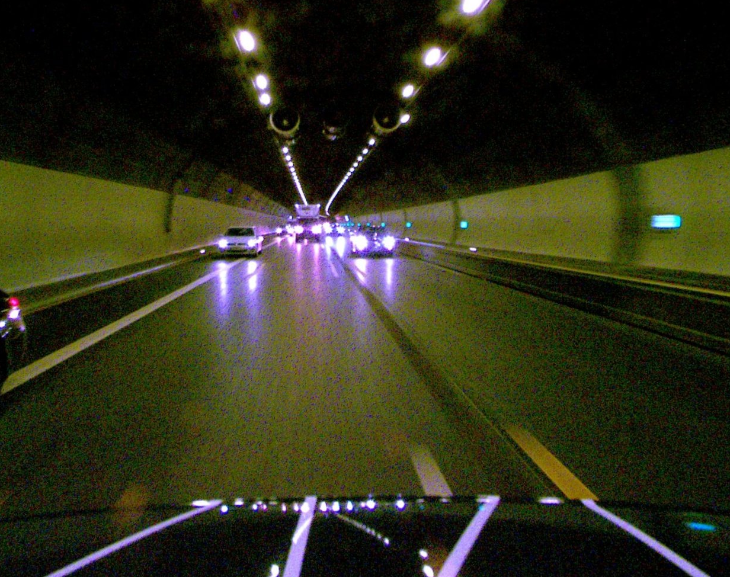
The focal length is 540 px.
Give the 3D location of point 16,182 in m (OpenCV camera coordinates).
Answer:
(-8.20, -2.43, 11.67)

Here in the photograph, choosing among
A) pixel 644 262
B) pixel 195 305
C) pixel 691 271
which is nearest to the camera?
pixel 195 305

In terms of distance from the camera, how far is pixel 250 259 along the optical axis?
2348cm

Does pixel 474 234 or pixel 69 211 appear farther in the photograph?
pixel 474 234

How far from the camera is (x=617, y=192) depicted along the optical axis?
17.9 metres

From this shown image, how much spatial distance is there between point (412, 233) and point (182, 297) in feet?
136

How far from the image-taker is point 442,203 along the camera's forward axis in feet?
134

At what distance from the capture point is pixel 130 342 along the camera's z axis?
7669 millimetres

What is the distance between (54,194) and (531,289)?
12.2 meters

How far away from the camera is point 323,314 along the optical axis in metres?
9.86

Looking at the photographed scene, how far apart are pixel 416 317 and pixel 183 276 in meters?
9.89

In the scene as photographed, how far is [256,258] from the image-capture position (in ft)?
79.5

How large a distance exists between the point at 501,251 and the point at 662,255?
997cm

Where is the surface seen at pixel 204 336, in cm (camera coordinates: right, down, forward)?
(-246, 71, 803)

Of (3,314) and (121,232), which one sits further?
(121,232)

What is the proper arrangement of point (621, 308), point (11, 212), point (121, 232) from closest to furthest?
point (621, 308) → point (11, 212) → point (121, 232)

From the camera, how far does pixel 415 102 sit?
25663mm

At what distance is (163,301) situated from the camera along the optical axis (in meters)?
11.5

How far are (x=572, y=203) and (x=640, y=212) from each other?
417 centimetres

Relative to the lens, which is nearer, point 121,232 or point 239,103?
point 121,232

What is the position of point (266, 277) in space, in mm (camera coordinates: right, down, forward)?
(-3052, -351, 16134)

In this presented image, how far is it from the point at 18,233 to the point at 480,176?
2335 centimetres

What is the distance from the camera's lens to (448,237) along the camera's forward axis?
3868 centimetres
